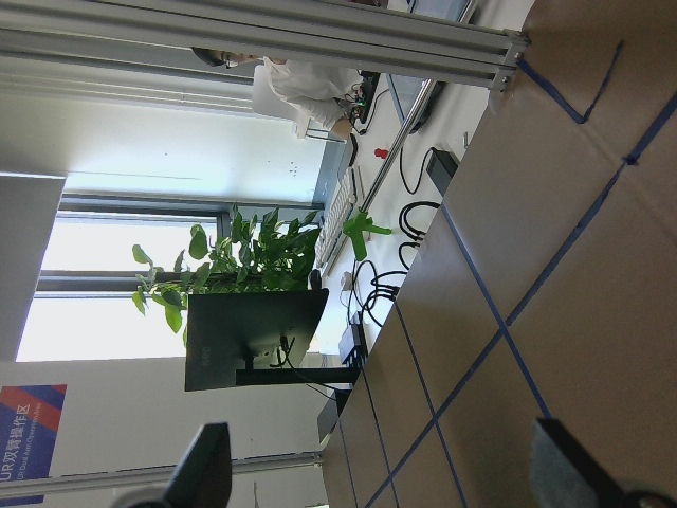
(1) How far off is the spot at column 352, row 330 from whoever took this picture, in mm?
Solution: 1316 millimeters
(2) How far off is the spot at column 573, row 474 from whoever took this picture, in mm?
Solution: 117 millimeters
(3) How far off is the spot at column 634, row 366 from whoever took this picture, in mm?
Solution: 433 millimeters
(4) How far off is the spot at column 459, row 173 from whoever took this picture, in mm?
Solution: 717 millimeters
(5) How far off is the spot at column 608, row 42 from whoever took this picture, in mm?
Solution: 466 millimeters
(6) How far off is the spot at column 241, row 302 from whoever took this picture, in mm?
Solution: 1099 millimeters
